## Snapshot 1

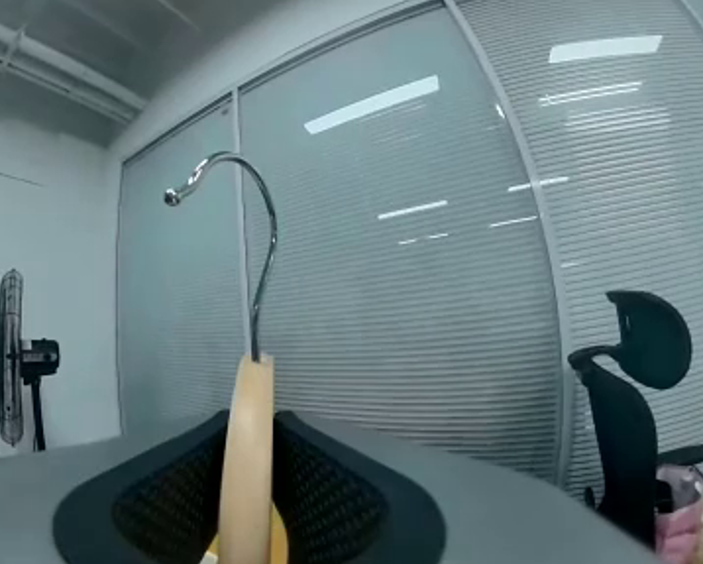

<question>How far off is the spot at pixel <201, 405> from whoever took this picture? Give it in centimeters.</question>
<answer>about 115.8 cm</answer>
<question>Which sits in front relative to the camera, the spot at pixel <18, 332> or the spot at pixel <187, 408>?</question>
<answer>the spot at pixel <18, 332></answer>
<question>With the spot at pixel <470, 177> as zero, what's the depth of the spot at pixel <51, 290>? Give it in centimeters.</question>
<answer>about 26.0 cm</answer>
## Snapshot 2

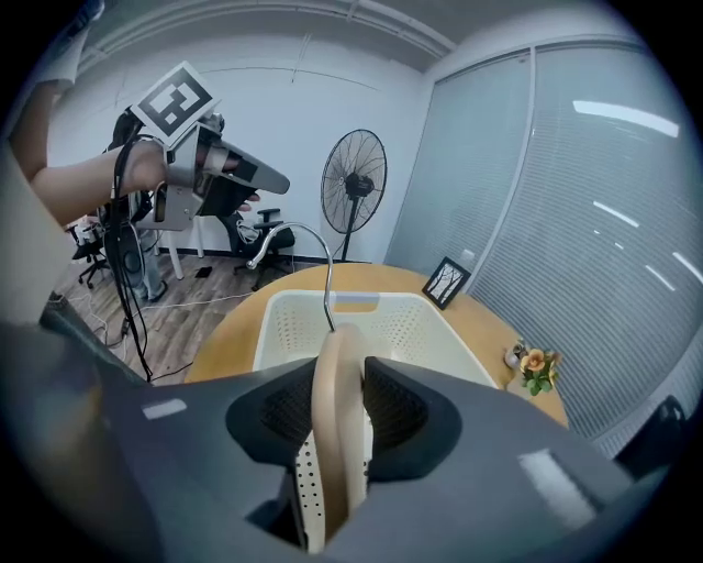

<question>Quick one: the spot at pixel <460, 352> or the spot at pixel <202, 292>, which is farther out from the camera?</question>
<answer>the spot at pixel <202, 292></answer>
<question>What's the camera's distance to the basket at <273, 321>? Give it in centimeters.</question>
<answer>about 19.6 cm</answer>
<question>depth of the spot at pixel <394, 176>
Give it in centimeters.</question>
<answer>about 150.5 cm</answer>
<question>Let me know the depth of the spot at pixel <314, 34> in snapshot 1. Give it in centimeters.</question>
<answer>about 110.2 cm</answer>
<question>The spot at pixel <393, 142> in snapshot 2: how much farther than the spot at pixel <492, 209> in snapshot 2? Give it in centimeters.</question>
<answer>about 62.9 cm</answer>
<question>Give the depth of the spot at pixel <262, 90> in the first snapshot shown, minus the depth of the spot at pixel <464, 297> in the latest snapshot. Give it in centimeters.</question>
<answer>58.6 cm</answer>
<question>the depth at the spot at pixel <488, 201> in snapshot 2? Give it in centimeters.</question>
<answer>about 73.3 cm</answer>
